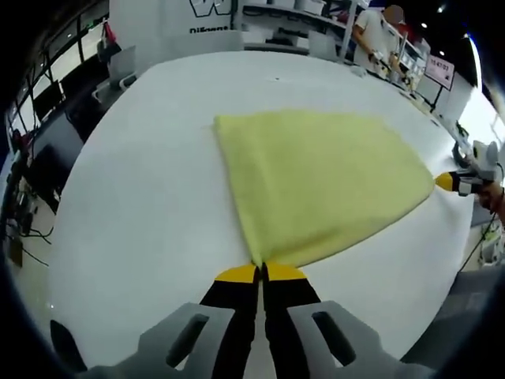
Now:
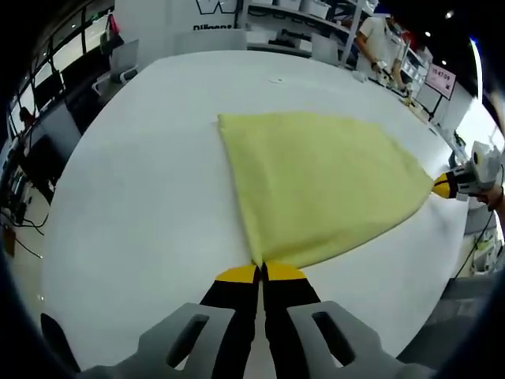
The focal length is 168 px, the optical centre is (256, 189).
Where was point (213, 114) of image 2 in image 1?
[210, 116]
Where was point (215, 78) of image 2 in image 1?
[212, 80]
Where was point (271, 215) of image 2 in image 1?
[268, 215]
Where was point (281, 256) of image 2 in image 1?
[280, 255]
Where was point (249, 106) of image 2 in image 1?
[246, 107]
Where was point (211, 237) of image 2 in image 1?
[210, 238]
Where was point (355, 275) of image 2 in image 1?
[357, 273]
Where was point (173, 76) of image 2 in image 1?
[170, 80]
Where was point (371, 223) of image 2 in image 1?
[372, 219]
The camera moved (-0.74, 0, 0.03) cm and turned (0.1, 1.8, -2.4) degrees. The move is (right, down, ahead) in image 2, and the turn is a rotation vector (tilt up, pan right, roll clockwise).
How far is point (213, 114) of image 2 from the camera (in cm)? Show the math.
In image 1: (210, 116)
Lens distortion: too large to triangulate
Depth by eye ≈ 23.8 cm
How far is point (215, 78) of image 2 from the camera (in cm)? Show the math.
In image 1: (212, 80)
Lens distortion: too large to triangulate
Depth by eye ≈ 34.5 cm
